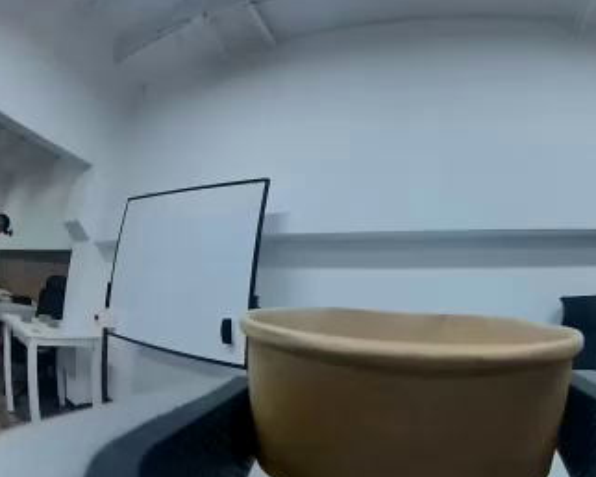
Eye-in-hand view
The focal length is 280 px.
<question>How much farther into the scene does the surface at x=343, y=37 lie than the surface at x=378, y=287 (meters)? Round it.</question>
<answer>roughly 0.5 metres</answer>
<question>If I'm looking through this camera, how far away is the surface at x=176, y=261 (meters)? Round it.</question>
<answer>roughly 1.6 metres</answer>
<question>I wonder if the surface at x=211, y=226 is further away from the camera than the surface at x=400, y=195. Yes or no?</question>
<answer>yes</answer>
<question>Which one is more distant from the lens: the surface at x=404, y=85 or the surface at x=593, y=333?</question>
<answer>the surface at x=404, y=85</answer>
<question>Please determine how far apart the surface at x=176, y=261 and the surface at x=211, y=226 are. Give it in meters. Round it.</question>
<answer>roughly 0.3 metres</answer>
